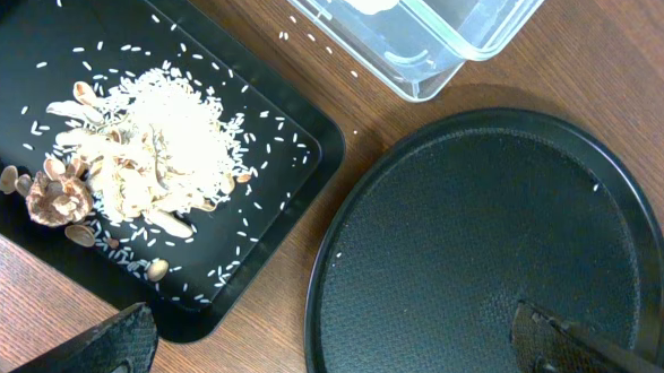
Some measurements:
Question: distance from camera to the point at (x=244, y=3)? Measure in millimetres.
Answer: Approximately 297 millimetres.

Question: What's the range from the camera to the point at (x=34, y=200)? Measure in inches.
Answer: Approximately 10.0 inches.

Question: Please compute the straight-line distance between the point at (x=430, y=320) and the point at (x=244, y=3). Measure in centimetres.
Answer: Approximately 30.9 centimetres.

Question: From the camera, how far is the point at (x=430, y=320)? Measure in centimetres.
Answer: Approximately 32.1 centimetres.

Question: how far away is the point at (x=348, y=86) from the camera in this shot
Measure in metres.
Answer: Approximately 0.314 metres.

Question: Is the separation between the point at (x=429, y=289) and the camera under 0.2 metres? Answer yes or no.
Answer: No.

